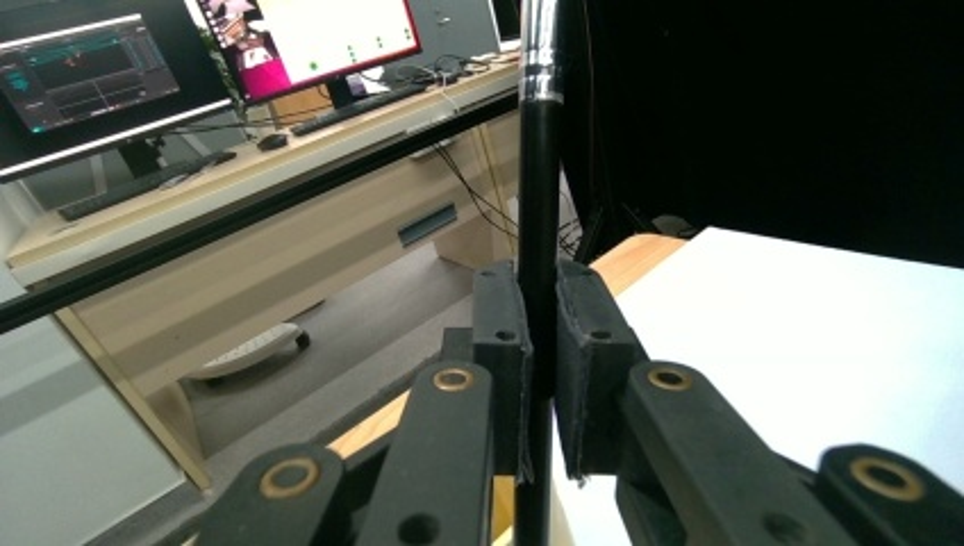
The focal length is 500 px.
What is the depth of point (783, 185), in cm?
130.0
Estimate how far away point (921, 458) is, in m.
0.28
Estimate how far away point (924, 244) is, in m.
1.10
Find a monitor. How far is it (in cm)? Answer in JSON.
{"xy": [296, 44], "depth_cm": 152.1}
